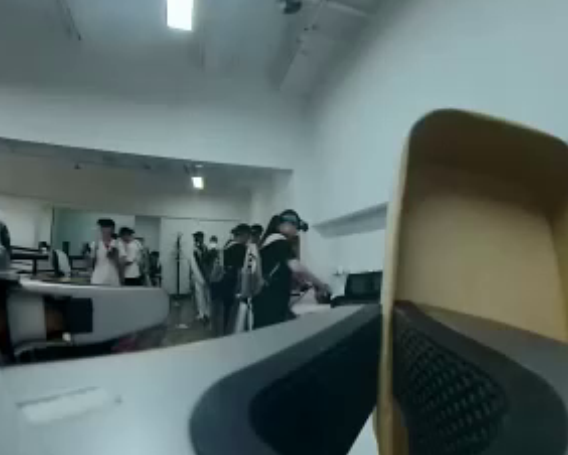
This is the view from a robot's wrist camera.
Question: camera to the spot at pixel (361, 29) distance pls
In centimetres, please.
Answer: approximately 220.7 cm

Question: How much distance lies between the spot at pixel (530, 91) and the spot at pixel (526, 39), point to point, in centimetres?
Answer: approximately 23.2 cm

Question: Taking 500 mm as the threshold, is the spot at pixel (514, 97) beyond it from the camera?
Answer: yes

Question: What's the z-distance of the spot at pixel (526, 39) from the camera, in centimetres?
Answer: approximately 76.3 cm

